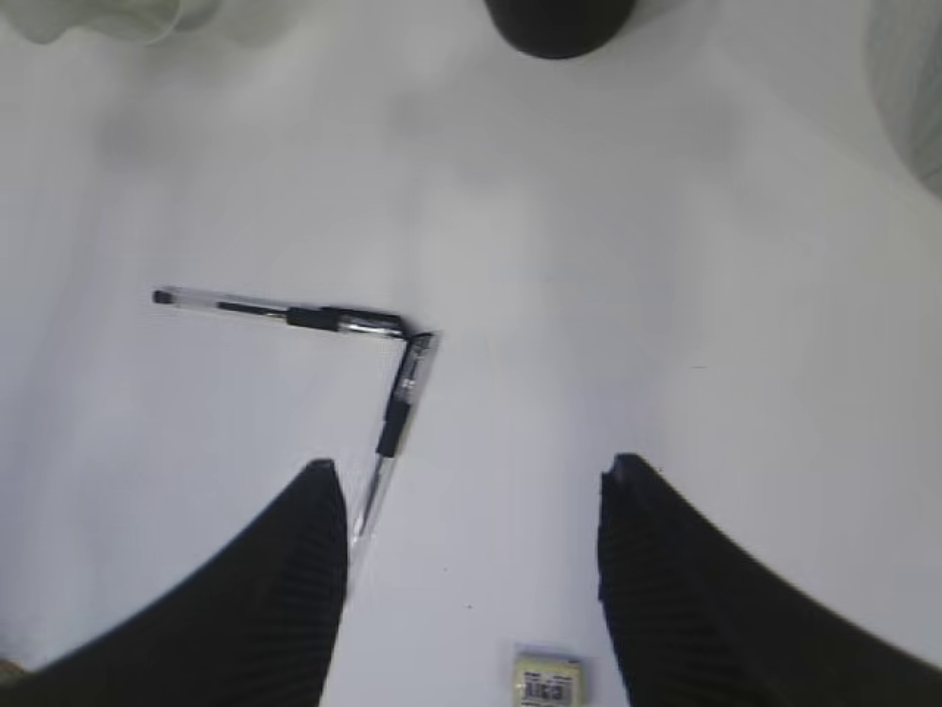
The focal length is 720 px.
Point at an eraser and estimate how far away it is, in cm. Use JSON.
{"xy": [548, 682], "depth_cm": 34.7}
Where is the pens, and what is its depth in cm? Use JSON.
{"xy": [281, 312], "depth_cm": 40.0}
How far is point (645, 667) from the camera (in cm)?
9.4
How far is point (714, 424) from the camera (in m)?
0.35
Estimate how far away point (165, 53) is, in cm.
43.0
